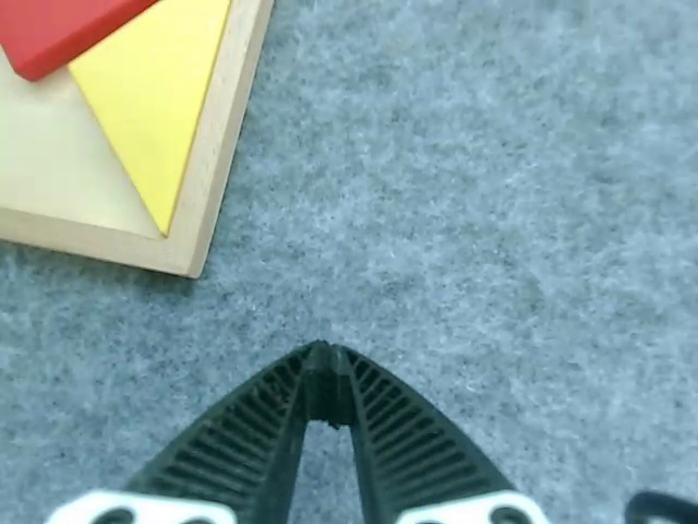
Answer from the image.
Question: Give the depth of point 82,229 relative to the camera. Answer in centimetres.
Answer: 14.9 centimeters

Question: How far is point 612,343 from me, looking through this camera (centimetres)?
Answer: 13.1 centimeters

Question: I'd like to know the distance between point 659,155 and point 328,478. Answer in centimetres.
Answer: 12.7 centimeters

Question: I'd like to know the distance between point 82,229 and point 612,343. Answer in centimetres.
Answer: 15.5 centimeters

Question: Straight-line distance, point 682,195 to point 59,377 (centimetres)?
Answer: 18.8 centimeters

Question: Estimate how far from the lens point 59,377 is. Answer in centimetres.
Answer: 15.1 centimeters

